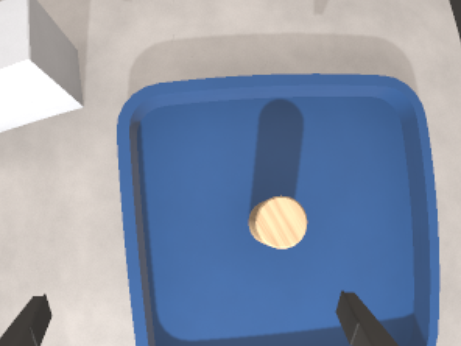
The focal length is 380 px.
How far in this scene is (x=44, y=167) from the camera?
0.795 feet

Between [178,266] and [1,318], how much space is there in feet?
0.466

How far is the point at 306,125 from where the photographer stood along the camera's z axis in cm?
25.1

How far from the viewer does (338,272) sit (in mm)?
239

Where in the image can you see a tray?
(246,290)

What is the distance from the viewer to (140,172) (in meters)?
0.242

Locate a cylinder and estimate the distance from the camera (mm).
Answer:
(278, 221), 198 mm

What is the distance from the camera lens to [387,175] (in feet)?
0.818

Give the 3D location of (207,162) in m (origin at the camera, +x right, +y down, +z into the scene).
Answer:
(-0.014, -0.007, 0.244)

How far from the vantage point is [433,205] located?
8.86 inches

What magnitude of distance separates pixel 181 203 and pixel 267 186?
56 millimetres

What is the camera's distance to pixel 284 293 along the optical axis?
0.235 metres

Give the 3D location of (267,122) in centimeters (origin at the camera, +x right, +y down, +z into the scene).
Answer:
(2.4, -3.4, 25.0)

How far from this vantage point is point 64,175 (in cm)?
24.2
